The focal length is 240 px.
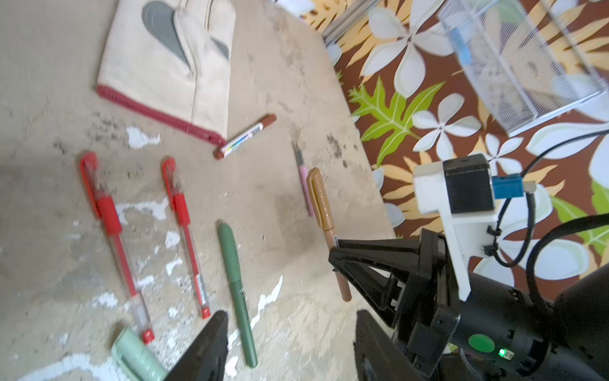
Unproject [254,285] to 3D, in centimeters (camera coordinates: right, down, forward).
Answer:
(-5.7, 10.1, 27.2)

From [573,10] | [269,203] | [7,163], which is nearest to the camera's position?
[7,163]

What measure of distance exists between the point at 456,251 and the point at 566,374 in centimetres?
9.3

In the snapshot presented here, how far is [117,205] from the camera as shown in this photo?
0.637ft

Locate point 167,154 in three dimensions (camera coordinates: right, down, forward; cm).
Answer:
(-14.2, -3.5, 24.0)

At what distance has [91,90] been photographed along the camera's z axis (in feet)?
0.672

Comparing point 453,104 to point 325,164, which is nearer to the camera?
point 325,164

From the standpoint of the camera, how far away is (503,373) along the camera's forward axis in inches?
7.49

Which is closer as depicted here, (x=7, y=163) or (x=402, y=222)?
(x=7, y=163)

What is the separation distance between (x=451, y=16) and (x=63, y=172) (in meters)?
0.632

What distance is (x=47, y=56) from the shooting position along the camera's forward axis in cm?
18.7

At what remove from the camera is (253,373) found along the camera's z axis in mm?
240

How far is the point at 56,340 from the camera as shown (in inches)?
5.80

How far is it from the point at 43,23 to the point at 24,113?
86mm

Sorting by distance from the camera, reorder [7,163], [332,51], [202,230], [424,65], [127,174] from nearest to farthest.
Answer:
[7,163], [127,174], [202,230], [424,65], [332,51]

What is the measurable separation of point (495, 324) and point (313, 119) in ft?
1.331

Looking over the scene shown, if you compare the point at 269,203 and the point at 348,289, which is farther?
the point at 269,203

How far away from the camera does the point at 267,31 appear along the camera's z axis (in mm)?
465

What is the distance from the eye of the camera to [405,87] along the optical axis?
646mm

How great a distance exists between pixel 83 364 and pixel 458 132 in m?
0.707

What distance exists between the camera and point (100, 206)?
0.179 metres

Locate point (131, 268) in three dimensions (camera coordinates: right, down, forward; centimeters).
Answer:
(-14.1, 5.9, 18.8)

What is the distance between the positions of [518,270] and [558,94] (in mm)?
338
